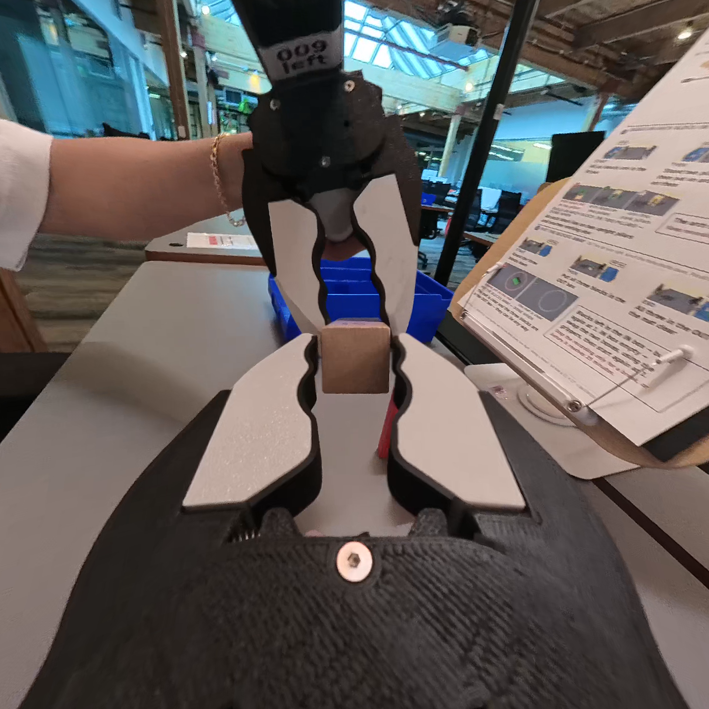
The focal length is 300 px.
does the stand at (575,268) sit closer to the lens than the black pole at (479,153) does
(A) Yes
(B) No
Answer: (A) Yes
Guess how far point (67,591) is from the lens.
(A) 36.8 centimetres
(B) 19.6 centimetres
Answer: (B) 19.6 centimetres
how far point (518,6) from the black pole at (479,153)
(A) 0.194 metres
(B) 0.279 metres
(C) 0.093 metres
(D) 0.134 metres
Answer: (B) 0.279 metres
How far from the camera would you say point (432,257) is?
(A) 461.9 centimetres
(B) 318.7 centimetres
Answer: (A) 461.9 centimetres
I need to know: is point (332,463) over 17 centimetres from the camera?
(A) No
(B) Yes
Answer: (B) Yes
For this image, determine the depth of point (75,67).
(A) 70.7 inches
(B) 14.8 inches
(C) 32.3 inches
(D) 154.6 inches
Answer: (D) 154.6 inches
